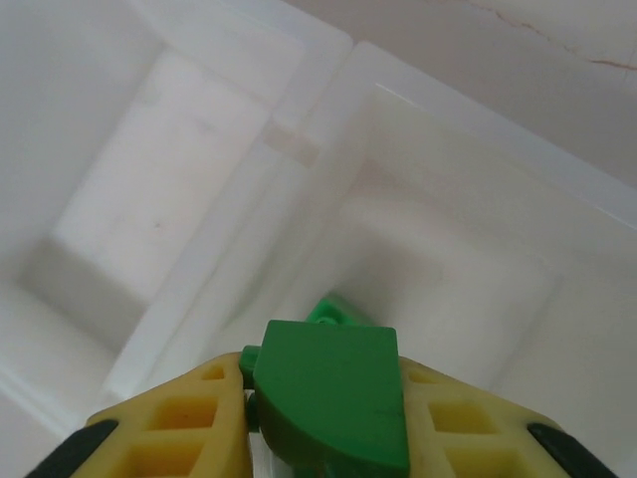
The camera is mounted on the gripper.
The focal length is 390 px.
[request] Does the green lego @ <333, 398> appear closer to the camera than the point at <431, 179> in this picture? (Y/N)
[reply] Y
[request] How far into the scene is the point at <138, 293>, counting from the camera? [inches]
[reply] 7.5 inches
[request] What's the z-distance of the point at <427, 309> from the camera? [inches]
[reply] 6.9 inches
[request] Is the point at <619, 74> nearer to the point the photo was taken from than the point at <510, 404>? (Y/N)
[reply] N
[request] Out of the point at <142, 218> and the point at <624, 284>, which is closer in?
[reply] the point at <624, 284>
[request] I'd like to know the distance between the point at <431, 179> and the green lego @ <333, 398>. [inches]
[reply] 4.4 inches
